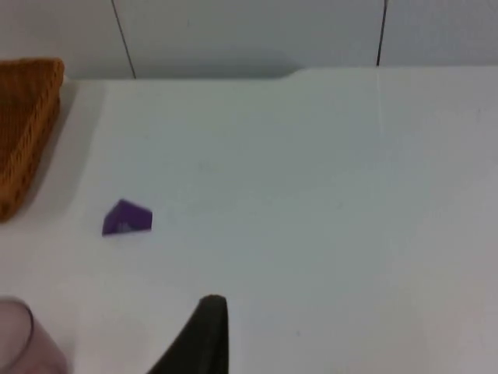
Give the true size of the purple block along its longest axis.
approx. 5.7 cm
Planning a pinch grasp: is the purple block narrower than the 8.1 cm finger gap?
yes
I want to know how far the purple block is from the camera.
approx. 55.5 cm
